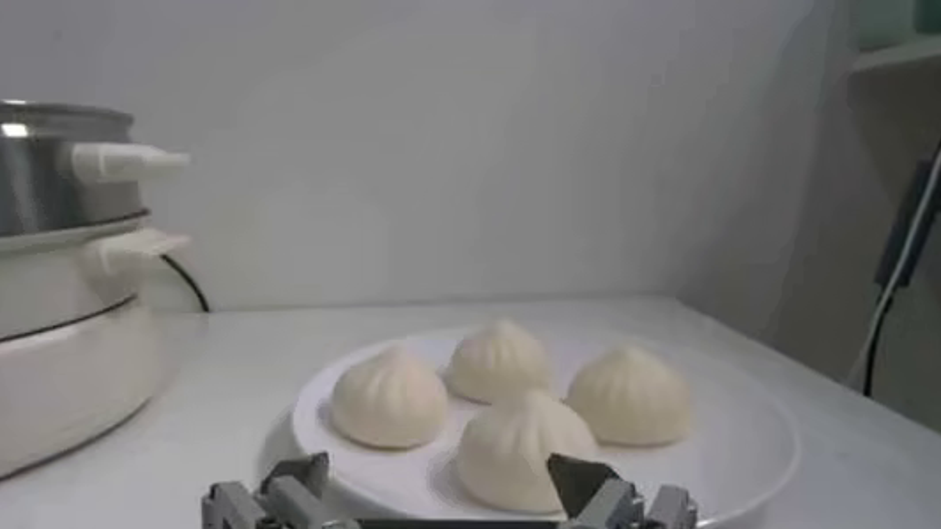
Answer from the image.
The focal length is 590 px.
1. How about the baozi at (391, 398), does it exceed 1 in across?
yes
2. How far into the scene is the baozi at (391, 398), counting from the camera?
359 mm or so.
